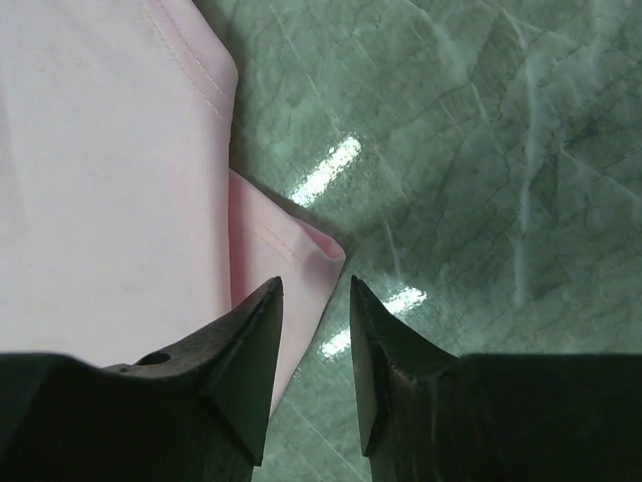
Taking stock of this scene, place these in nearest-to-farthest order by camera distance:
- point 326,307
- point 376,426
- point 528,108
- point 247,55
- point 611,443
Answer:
1. point 611,443
2. point 376,426
3. point 528,108
4. point 247,55
5. point 326,307

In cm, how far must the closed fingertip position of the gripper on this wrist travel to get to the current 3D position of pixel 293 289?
3.1

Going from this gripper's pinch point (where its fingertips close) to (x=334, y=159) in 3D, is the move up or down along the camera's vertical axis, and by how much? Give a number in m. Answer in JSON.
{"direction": "up", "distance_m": 0.049}

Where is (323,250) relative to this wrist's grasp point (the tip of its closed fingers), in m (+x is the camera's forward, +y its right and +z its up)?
(0.016, 0.003, 0.014)

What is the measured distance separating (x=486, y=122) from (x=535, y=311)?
70mm

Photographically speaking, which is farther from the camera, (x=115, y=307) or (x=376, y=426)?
(x=115, y=307)

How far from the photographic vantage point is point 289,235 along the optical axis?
0.169 metres

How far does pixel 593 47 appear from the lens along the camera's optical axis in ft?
0.368

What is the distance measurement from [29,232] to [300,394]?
19.1 centimetres

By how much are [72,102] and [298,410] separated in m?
0.189

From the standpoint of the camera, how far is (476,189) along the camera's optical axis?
0.446ft

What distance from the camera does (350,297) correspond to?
0.553 feet

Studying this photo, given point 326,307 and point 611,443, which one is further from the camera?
point 326,307

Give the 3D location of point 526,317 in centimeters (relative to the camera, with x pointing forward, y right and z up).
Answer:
(14.4, 7.2, -2.9)

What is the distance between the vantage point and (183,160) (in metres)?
0.177

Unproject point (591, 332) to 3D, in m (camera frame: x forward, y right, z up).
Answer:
(0.137, 0.092, -0.033)

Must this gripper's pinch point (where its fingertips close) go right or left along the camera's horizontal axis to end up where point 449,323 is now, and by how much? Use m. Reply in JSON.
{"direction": "right", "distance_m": 0.053}

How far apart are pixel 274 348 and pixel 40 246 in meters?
0.192

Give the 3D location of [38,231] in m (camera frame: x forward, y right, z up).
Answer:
(0.233, -0.174, 0.005)

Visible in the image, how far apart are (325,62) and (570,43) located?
0.077 m

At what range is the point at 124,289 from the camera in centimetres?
22.1

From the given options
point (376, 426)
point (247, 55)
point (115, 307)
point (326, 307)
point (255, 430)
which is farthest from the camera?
point (115, 307)

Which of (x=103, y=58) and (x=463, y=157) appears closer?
(x=463, y=157)

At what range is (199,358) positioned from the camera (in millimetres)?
74

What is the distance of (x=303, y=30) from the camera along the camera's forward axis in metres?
0.140

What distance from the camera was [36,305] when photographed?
10.21 inches

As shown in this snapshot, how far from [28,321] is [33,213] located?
3.49 inches
